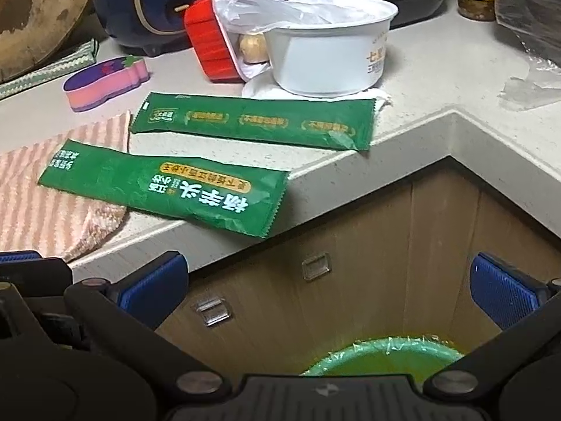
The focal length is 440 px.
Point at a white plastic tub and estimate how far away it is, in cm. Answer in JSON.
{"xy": [326, 59], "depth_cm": 39.7}
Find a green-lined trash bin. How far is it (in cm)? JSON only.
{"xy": [416, 356], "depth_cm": 56.4}
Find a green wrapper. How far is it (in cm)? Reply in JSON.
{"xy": [239, 198], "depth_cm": 30.1}
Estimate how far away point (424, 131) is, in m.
0.394
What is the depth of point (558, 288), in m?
0.090
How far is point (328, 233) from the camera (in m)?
0.420
